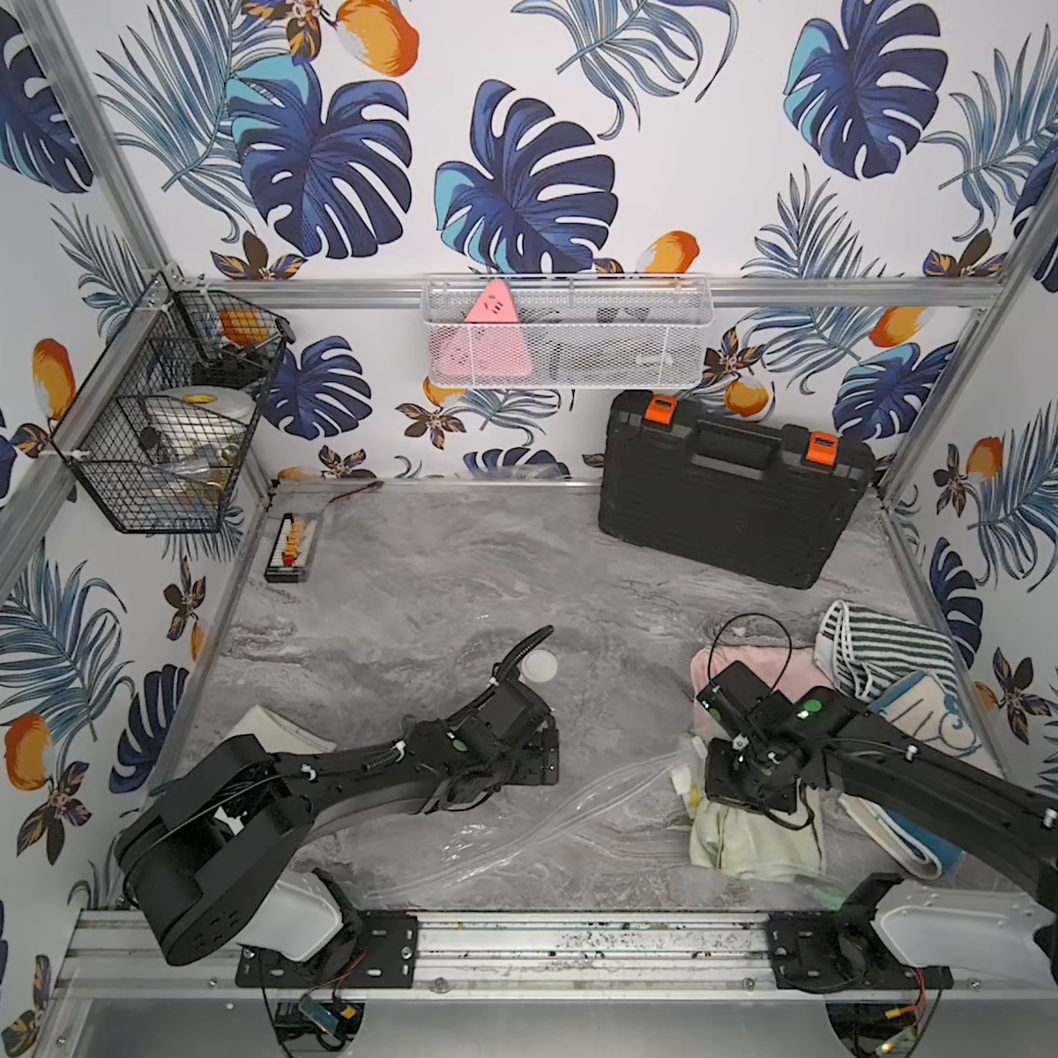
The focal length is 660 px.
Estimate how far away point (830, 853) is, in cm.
83.3
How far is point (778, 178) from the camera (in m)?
0.84
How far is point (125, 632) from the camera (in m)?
0.87
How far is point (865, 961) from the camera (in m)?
0.66
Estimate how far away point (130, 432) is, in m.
0.82
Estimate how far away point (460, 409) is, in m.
1.15
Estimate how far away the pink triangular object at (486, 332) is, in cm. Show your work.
True size: about 12.3 cm
Endpoints: (486, 286), (486, 379)
Size in pixels = 379 - 286 = 93 px
Depth = focal length * true size / size in pixels = 660 * 12.3 / 93 = 87.3 cm
